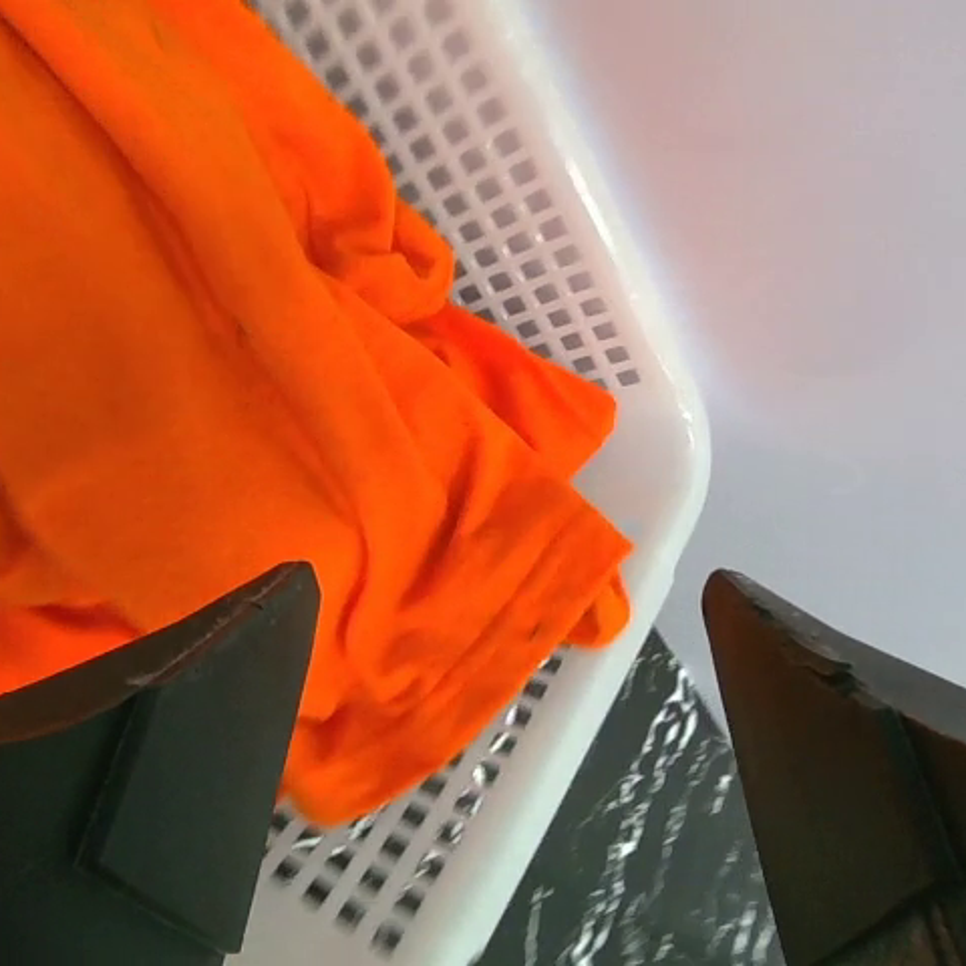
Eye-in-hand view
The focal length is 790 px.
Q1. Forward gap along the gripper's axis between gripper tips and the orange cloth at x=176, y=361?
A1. Looks like 8.2 centimetres.

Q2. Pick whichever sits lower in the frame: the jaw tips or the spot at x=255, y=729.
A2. In the frame, the spot at x=255, y=729 appears lower than the jaw tips.

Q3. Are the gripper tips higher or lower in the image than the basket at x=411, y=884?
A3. The gripper tips are higher in the image.

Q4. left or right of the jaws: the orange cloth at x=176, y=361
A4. Left for the orange cloth at x=176, y=361.

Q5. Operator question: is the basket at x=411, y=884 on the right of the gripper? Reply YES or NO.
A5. NO

